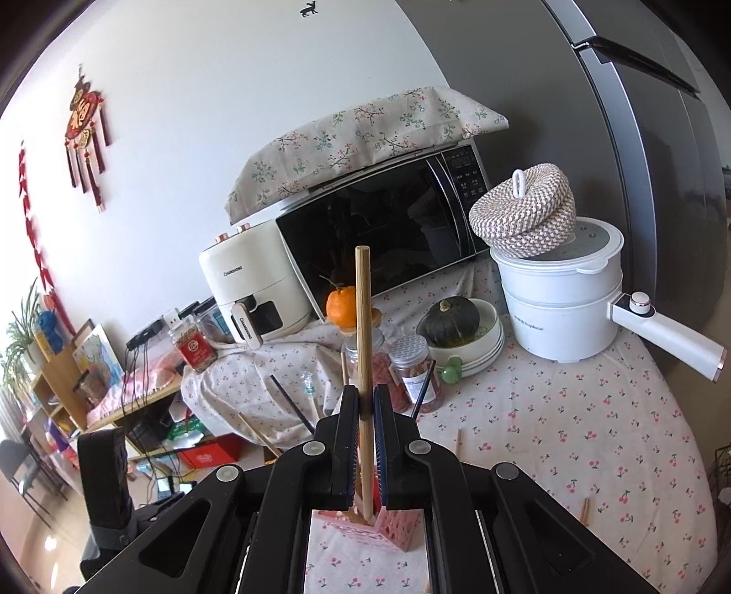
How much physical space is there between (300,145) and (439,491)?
562mm

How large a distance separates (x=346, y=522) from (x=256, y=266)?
0.567 metres

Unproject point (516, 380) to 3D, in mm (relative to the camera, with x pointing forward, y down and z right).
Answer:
(402, 94, 239)

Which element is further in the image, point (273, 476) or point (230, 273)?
point (230, 273)

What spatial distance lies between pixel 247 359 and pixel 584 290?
72.1cm

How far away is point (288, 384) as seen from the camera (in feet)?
2.206

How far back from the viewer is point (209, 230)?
2.659 feet

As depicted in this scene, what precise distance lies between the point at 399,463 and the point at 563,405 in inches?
14.72

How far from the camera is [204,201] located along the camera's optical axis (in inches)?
30.16

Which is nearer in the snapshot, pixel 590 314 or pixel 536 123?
pixel 590 314

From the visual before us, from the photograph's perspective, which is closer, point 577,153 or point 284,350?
point 577,153

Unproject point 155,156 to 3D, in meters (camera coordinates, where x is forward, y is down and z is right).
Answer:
(0.654, -0.589, -0.753)

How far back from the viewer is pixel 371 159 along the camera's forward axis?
479mm

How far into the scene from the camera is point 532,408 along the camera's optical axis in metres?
0.345

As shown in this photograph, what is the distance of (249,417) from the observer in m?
0.700

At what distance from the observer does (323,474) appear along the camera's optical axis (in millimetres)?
71

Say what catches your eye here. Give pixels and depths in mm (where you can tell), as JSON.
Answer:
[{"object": "long handle", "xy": [673, 337]}, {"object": "wooden chopstick", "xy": [363, 320], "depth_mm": 124}]

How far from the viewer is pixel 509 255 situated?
362 mm
